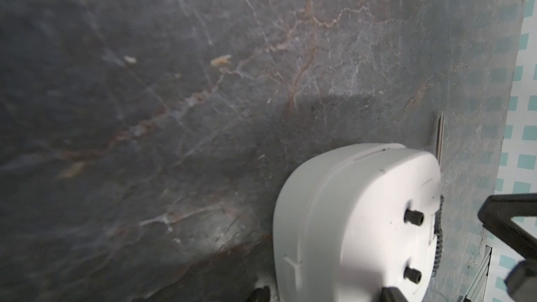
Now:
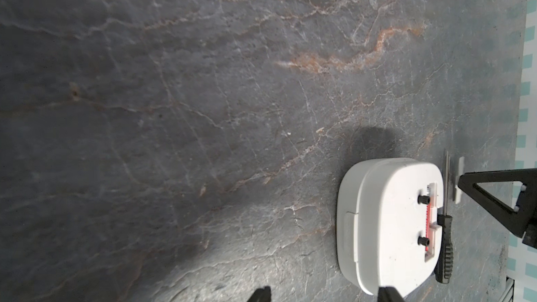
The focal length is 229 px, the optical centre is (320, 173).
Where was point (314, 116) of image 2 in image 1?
[203, 28]
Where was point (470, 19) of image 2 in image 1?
out of view
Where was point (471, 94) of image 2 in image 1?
[473, 36]
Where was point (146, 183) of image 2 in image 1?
out of view
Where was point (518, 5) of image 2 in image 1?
out of view
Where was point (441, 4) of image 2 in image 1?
out of view
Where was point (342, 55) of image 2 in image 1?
out of view
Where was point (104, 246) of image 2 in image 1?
out of view
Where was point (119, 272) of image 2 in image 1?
out of view
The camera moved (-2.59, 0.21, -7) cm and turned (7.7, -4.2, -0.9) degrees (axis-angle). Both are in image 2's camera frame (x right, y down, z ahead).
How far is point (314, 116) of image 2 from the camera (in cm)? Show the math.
Same point in image 1: (203, 28)
Lens distortion: small, but non-square pixels can throw off triangulation
Estimated depth ≈ 14.7 cm
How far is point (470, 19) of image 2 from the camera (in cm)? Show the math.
Same point in image 1: out of view, so can't triangulate
Estimated depth ≈ 30.2 cm
